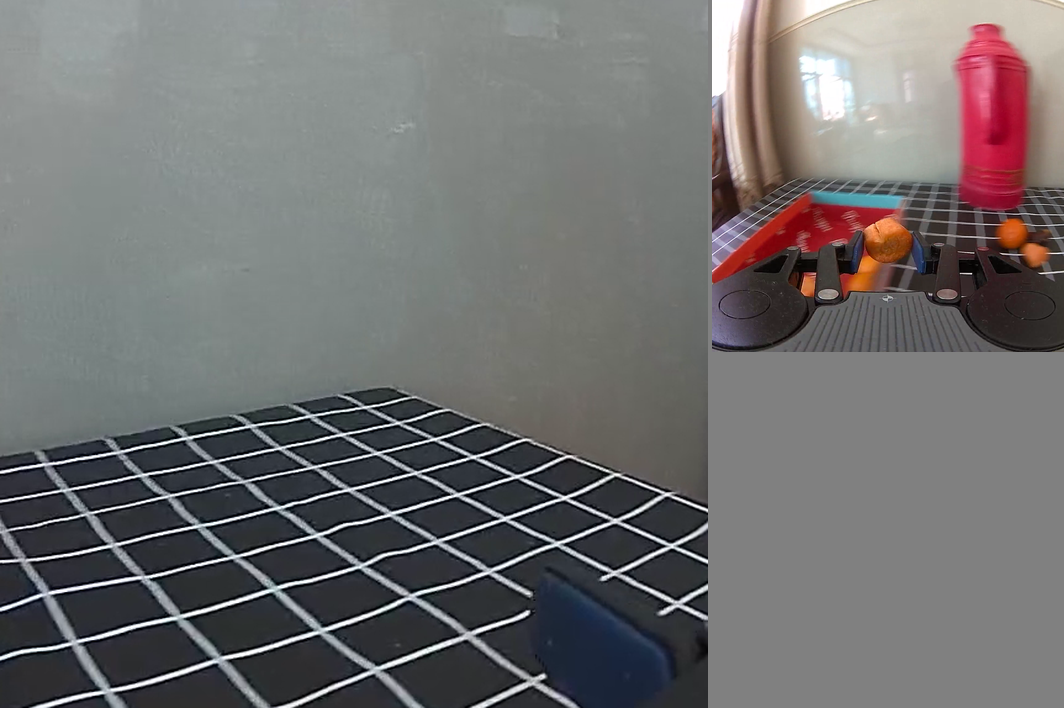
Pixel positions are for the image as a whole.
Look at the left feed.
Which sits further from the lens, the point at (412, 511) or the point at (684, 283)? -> The point at (684, 283)
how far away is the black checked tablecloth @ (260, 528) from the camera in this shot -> 44.0 centimetres
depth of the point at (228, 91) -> 58.5 centimetres
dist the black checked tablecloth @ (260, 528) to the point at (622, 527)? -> 18.1 centimetres
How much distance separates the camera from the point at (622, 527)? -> 44.5 centimetres
